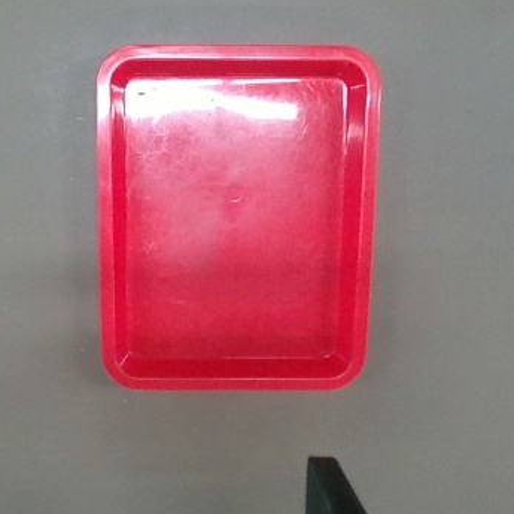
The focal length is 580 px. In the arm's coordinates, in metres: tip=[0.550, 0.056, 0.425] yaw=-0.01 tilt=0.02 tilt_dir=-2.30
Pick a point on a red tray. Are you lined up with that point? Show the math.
Red tray: pixel (239, 148)
Going straight down, the gripper lands at: (172, 261)
Error right in the picture ~ 0.067 m
Error up in the picture ~ 0.113 m
Picture right, in the arm's axes = (cos(yaw), sin(yaw)) = (cos(-0.01), sin(-0.01)) = (1.000, -0.010)
Picture up, in the arm's axes = (-sin(yaw), cos(yaw)) = (0.010, 1.000)
Move = error right * picture right + error up * picture up = 0.067 * (1.000, -0.010) + 0.113 * (0.010, 1.000) = (0.068, 0.112) m
New position = tip + move = (0.550, 0.056) + (0.068, 0.112) = (0.618, 0.168) m
Length of the move = sqrt(0.068**2 + 0.112**2) = 0.131 m
Lined up (within 0.02 m)? 0.131 >= 0.02, so no
